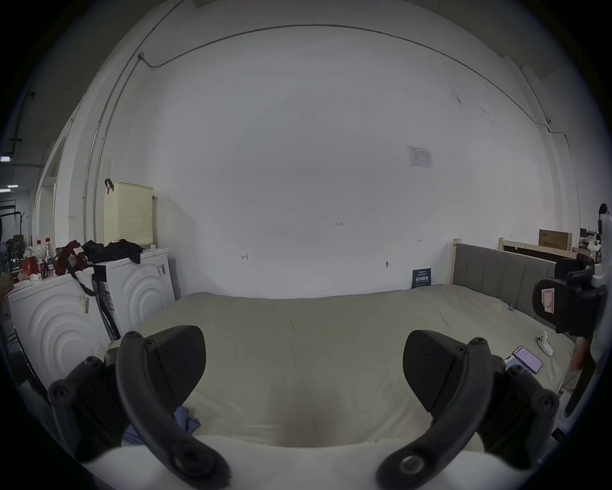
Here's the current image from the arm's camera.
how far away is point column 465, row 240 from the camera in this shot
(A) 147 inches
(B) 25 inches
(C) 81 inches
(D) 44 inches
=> (D) 44 inches
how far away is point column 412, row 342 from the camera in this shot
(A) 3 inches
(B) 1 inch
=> (A) 3 inches
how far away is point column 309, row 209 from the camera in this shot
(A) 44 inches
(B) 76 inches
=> (A) 44 inches
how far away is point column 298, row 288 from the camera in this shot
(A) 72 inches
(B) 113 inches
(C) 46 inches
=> (C) 46 inches
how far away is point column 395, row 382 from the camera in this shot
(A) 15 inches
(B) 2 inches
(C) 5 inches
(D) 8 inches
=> (A) 15 inches
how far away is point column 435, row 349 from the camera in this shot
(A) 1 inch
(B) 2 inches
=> (B) 2 inches
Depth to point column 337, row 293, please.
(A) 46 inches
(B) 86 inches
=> (A) 46 inches
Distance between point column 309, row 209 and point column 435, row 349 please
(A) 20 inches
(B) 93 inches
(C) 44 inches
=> (C) 44 inches
